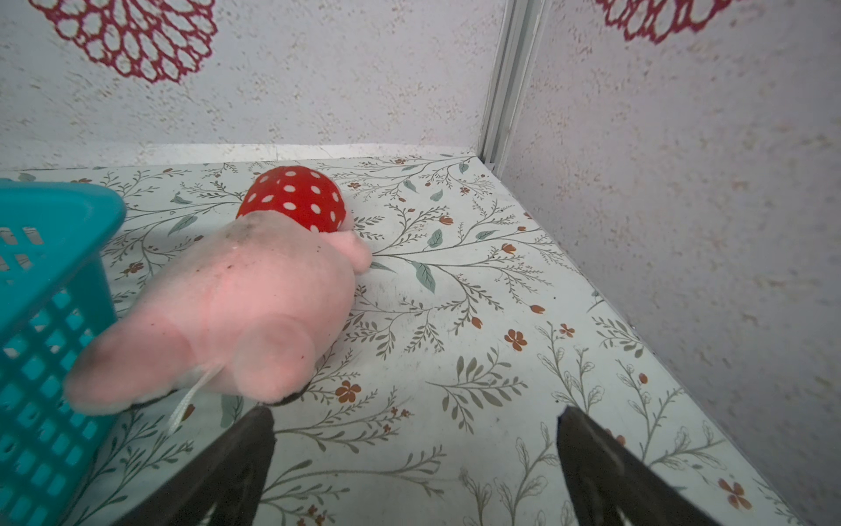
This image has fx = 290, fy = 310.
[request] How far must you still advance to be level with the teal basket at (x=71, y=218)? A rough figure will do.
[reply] 0.06 m
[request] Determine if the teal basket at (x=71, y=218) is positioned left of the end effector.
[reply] yep
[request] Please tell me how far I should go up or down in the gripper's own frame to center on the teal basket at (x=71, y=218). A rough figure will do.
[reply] up 0.04 m
